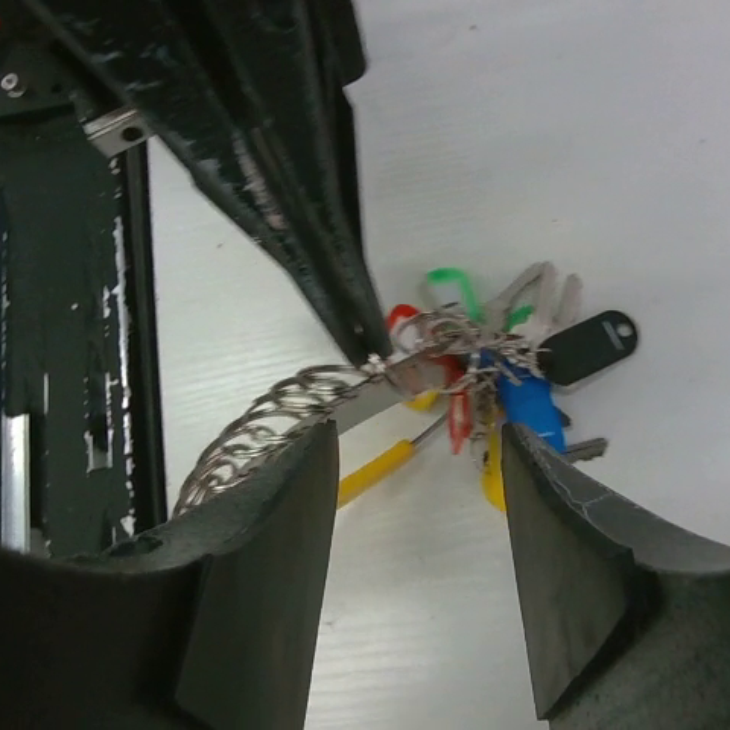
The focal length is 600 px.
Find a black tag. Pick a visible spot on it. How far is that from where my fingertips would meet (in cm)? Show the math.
Where the fingertips would meet: pixel (419, 434), depth ≈ 14.9 cm
Black tag: pixel (590, 345), depth ≈ 25.0 cm
Ahead = object depth - fingertip depth = 25.0 - 14.9 = 10.1 cm
Right of the fingertips ≈ 7.1 cm
Down from the fingertips ≈ -2.6 cm
Distance = √(ahead² + right² + down²) = √(10.1² + 7.1² + (-2.6)²) = 12.6 cm
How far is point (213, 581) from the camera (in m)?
0.062
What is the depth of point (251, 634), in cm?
7.6
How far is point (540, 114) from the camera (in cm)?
28.7
